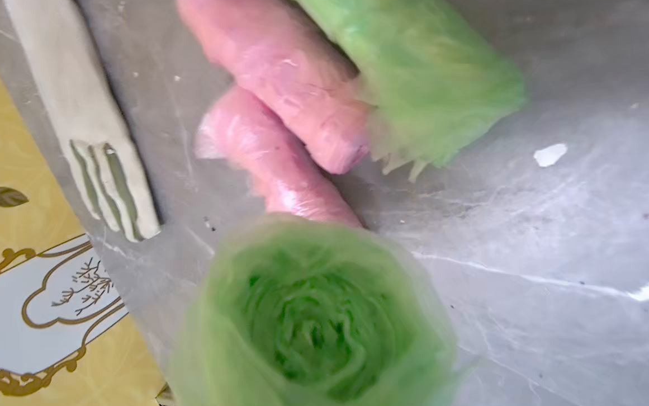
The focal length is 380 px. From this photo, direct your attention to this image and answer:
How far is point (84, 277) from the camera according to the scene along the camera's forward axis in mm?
511

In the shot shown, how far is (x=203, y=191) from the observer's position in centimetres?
27.1

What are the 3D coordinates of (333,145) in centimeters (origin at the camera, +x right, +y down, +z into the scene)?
(0.3, -2.1, 14.4)

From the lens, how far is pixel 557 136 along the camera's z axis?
135 millimetres

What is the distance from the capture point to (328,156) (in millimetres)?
149

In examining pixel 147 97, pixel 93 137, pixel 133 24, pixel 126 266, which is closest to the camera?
pixel 133 24

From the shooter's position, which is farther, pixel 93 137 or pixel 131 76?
pixel 93 137

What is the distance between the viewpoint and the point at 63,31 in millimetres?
273

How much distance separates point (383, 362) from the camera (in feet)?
0.255

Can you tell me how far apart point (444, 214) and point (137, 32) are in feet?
0.733

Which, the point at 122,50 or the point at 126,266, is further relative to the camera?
the point at 126,266

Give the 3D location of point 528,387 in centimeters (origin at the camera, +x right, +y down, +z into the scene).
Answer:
(9.1, 7.7, 18.5)

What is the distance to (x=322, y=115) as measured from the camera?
143 mm

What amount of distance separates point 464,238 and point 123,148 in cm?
27.0

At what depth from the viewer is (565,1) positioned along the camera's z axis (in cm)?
11.8

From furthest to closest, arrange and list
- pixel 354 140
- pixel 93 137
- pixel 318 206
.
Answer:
pixel 93 137
pixel 318 206
pixel 354 140

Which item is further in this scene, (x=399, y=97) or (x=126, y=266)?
(x=126, y=266)

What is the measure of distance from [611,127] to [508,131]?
0.030 meters

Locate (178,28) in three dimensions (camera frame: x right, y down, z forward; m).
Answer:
(-0.089, -0.100, 0.217)

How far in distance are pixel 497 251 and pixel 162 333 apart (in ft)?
1.291

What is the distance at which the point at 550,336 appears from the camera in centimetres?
16.8

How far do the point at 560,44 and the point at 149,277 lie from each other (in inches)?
15.46

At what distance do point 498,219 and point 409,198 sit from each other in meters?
0.037
